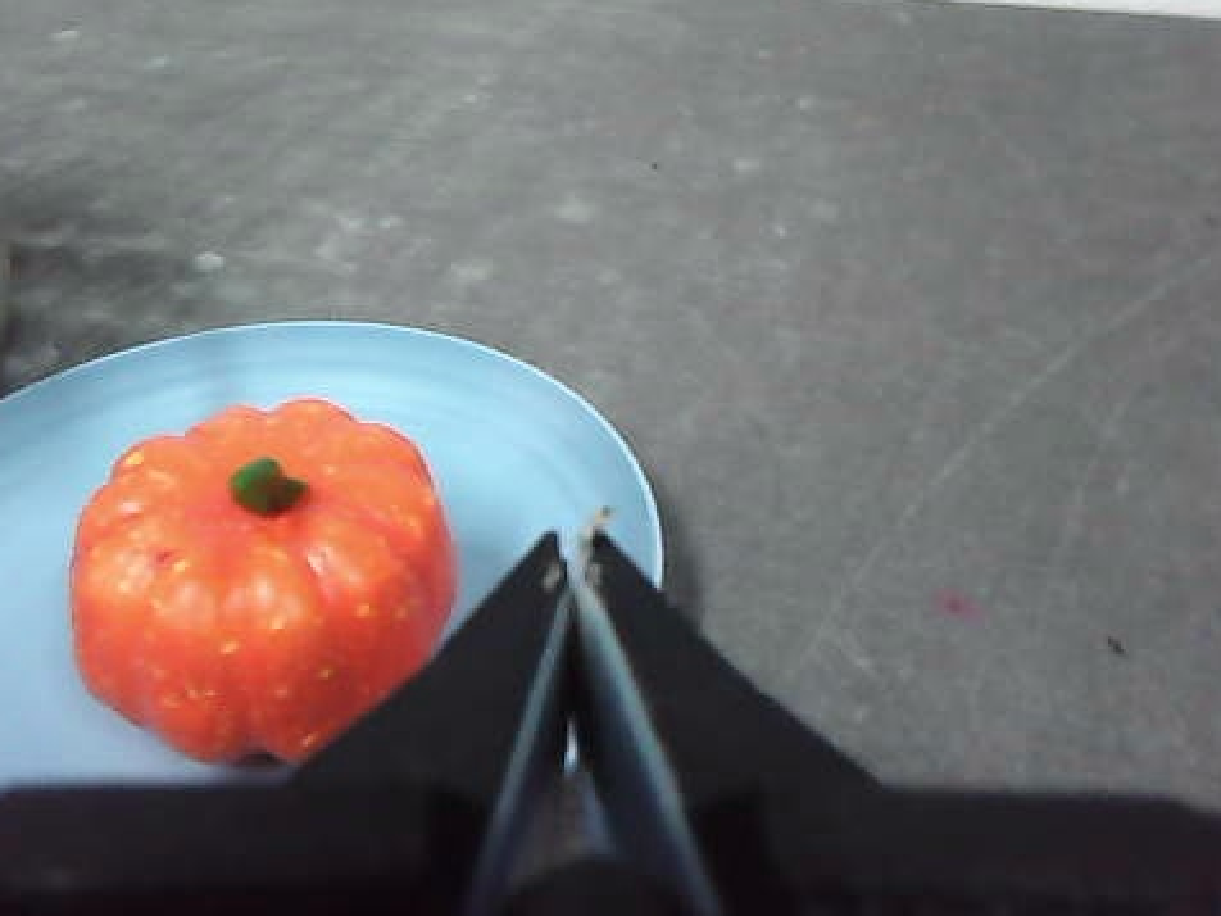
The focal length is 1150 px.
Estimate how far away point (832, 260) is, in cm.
43.8
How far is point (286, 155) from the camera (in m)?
0.525
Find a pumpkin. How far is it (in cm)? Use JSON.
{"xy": [265, 565], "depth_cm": 22.6}
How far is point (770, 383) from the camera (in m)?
0.370
